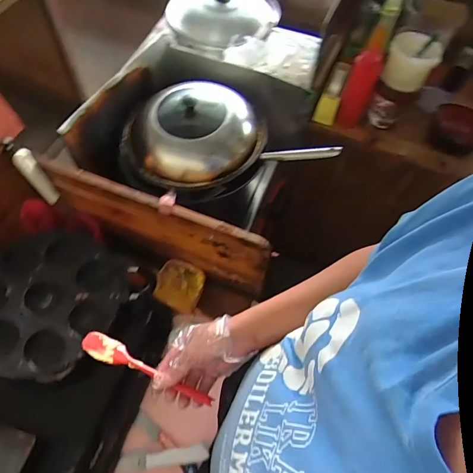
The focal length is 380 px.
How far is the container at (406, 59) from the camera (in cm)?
93.8
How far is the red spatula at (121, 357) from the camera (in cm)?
53.3
